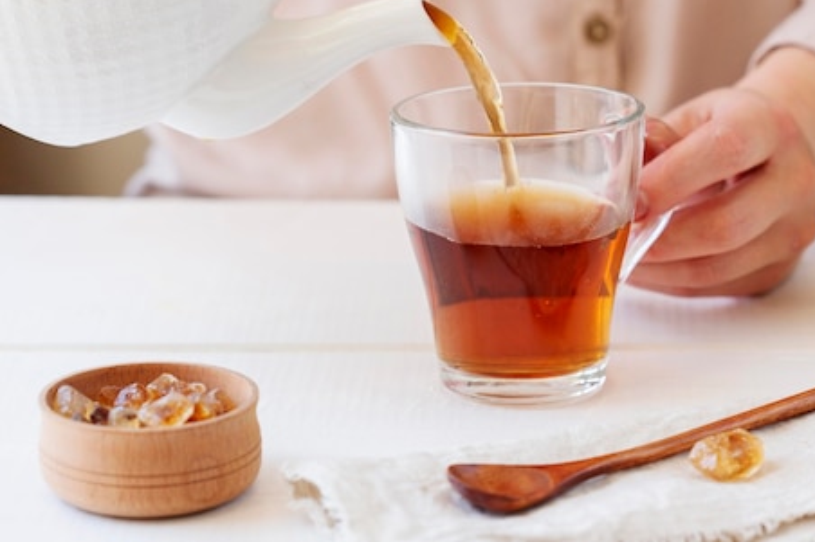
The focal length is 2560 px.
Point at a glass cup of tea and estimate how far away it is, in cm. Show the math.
Position in the image: (521, 231)
Opposite edges: (518, 87), (525, 400)
Span in pixels = √((525 − 518)² + (400 − 87)²) = 313 px
True span ≈ 10.9 cm
Distance = focal length × true span ÷ span in pixels = 2560 × 10.9 ÷ 313 = 89.2 cm
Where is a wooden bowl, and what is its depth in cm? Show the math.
Position in the image: (152, 449)
Opposite edges: (40, 456), (260, 442)
Span in pixels = √((260 − 40)² + (456 − 442)²) = 220 px
True span ≈ 6.8 cm
Distance = focal length × true span ÷ span in pixels = 2560 × 6.8 ÷ 220 = 79.1 cm
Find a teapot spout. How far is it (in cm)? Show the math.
Position in the image: (302, 63)
Opposite edges: (161, 121), (435, 6)
Span in pixels = √((435 − 161)² + (121 − 6)²) = 297 px
True span ≈ 10.0 cm
Distance = focal length × true span ÷ span in pixels = 2560 × 10.0 ÷ 297 = 86.2 cm
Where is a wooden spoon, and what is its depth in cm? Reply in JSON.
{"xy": [570, 474], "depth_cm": 80.2}
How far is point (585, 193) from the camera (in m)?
0.893
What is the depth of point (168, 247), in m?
1.071
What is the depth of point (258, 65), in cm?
85.3
